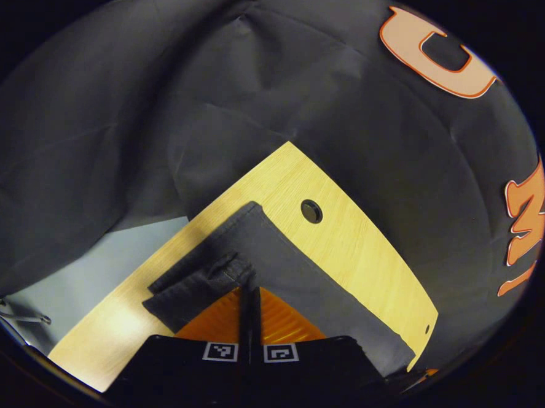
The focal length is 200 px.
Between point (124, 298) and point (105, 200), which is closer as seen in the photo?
point (124, 298)

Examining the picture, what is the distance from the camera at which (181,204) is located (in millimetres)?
871

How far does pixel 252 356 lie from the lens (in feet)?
0.19

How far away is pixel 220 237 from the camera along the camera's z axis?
0.25 m

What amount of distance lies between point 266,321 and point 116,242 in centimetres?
103.3

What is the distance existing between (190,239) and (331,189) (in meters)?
0.34

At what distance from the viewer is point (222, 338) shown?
0.234 ft

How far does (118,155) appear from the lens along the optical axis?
1.393 ft

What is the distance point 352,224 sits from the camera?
1.408 ft

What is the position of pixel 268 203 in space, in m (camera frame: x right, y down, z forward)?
(-0.006, -0.001, 0.329)

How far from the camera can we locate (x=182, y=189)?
2.310 ft

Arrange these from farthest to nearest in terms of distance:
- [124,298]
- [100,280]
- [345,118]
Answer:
[100,280] > [345,118] > [124,298]

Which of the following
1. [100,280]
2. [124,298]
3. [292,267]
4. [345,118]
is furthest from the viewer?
[100,280]

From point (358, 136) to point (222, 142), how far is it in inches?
15.27

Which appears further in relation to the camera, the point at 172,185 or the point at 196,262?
the point at 172,185

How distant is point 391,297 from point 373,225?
23.2 cm

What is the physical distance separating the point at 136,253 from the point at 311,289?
91.2 cm

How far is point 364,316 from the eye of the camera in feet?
1.04

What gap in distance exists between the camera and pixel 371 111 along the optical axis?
0.36m

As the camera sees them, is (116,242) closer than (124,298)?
No

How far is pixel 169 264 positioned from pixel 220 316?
0.476 feet

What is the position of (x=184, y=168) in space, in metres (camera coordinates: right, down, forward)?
(-0.304, -0.143, 0.623)

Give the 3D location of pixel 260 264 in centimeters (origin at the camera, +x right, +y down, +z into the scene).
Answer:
(-1.6, 9.8, 26.6)
